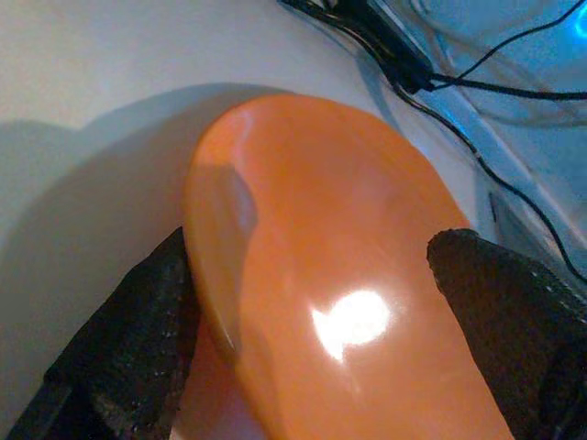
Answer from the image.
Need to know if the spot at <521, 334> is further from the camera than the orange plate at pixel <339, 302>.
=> No.
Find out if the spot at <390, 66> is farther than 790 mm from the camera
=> No.
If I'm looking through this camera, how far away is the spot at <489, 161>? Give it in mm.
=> Approx. 466 mm.
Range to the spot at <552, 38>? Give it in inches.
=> Approx. 15.2 in.
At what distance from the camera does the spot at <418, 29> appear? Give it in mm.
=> Approx. 421 mm.
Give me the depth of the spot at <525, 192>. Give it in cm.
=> Approx. 47.8 cm.
